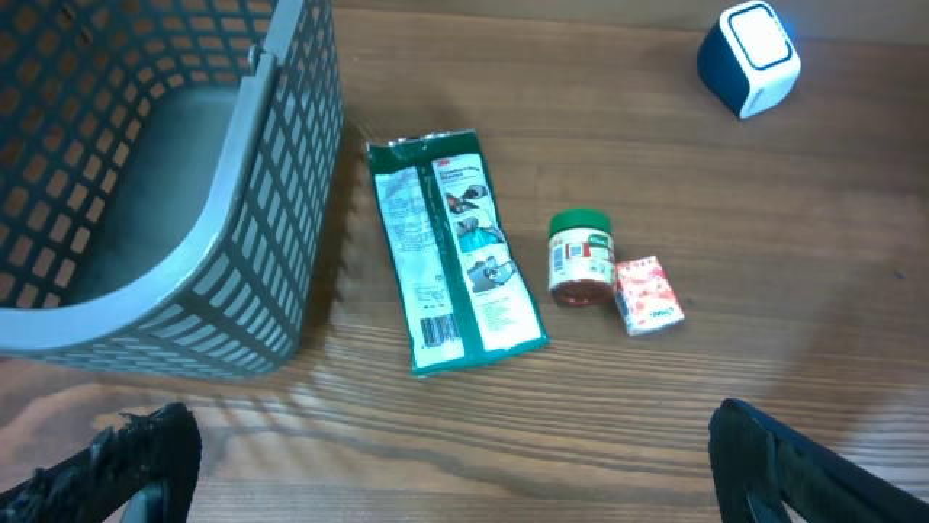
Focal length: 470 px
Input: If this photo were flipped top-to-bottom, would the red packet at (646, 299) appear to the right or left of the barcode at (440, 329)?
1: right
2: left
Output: 1
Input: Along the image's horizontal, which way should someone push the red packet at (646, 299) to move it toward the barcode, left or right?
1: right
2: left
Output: 2
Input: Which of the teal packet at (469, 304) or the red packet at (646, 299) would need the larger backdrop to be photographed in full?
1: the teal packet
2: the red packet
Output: 1
